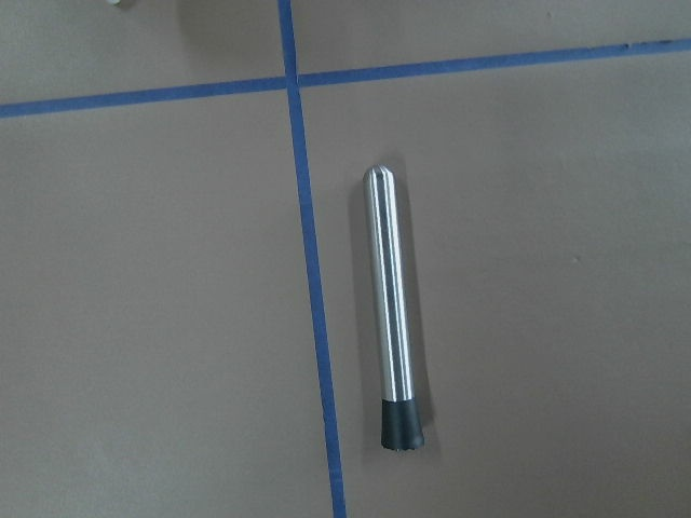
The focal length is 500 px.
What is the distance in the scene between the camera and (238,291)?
0.382m

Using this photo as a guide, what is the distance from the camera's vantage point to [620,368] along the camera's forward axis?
39.2 centimetres

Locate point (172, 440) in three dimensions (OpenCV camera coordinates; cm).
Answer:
(-13.2, 13.6, 38.2)

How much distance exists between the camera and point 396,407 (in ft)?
1.212

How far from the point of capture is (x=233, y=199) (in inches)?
15.04

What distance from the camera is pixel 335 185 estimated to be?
384mm

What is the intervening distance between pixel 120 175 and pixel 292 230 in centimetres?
13.6

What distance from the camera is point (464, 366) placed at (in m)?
0.388

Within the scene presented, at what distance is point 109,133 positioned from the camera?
379mm

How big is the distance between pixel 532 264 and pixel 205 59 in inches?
11.64

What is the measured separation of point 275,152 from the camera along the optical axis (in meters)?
0.383

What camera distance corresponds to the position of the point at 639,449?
1.289 ft

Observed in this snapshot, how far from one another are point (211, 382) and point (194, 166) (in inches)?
6.48

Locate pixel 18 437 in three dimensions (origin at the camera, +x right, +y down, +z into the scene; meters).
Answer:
(-0.248, 0.133, 0.378)

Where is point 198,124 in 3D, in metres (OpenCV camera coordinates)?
(-0.112, -0.104, 0.381)

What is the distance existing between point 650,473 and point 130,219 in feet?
1.474

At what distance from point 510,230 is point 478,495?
0.208 m

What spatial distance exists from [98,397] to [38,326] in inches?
2.77
